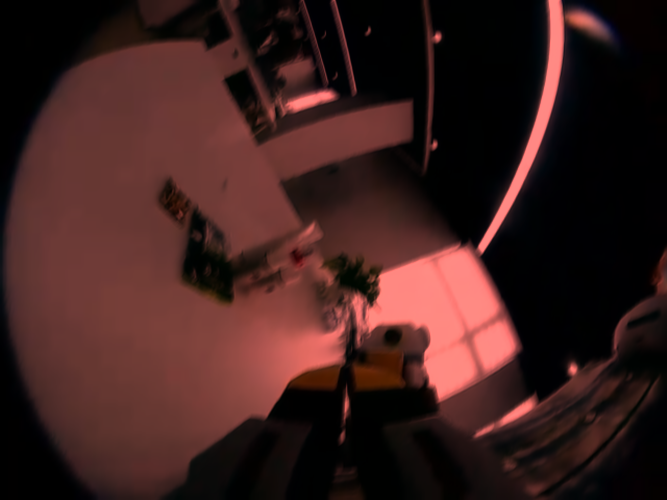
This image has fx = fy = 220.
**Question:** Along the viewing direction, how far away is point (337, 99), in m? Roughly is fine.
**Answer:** About 2.4m.

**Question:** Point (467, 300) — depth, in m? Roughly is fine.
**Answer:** 2.4m or so.

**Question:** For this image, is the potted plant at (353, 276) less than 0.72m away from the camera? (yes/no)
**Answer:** No

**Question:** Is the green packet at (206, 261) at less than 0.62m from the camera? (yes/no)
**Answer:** Yes

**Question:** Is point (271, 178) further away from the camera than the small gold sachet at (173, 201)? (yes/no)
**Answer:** Yes

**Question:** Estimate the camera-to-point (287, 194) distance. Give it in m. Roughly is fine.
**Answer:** Estimated at 3.5m.

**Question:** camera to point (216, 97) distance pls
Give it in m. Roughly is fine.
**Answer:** Roughly 0.5m.

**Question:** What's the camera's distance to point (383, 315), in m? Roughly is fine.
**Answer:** Maybe 2.5m.

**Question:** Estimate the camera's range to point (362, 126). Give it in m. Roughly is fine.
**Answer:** 2.4m or so.

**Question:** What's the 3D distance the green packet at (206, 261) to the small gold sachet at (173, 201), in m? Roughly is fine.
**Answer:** Close to 0.1m.

